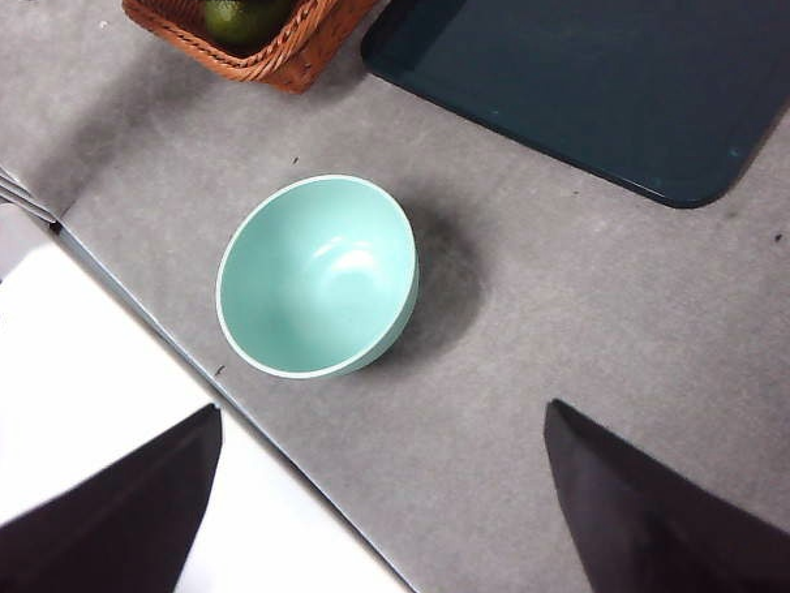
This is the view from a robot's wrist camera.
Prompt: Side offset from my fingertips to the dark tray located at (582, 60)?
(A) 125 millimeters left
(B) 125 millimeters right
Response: (B) 125 millimeters right

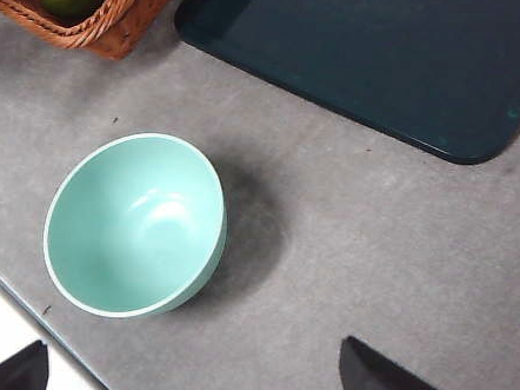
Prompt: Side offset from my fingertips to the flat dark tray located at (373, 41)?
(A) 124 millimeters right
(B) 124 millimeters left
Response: (A) 124 millimeters right

